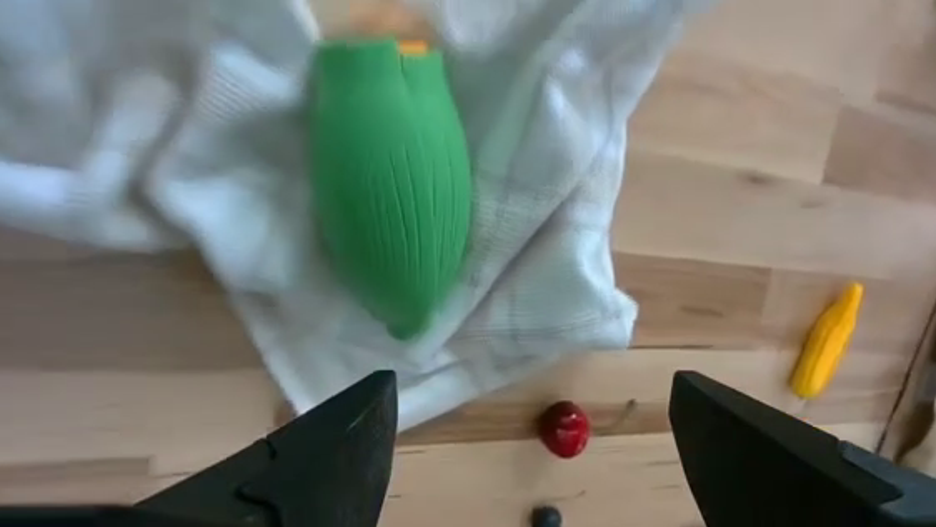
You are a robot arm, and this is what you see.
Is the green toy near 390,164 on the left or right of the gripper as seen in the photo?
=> left
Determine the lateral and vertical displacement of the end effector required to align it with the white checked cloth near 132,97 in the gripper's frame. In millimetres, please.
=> left: 103, then up: 59
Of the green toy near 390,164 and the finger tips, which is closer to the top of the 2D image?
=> the green toy near 390,164
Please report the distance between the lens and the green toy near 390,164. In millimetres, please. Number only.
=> 151
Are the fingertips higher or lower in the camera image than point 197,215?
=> lower
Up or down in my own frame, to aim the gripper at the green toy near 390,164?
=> up
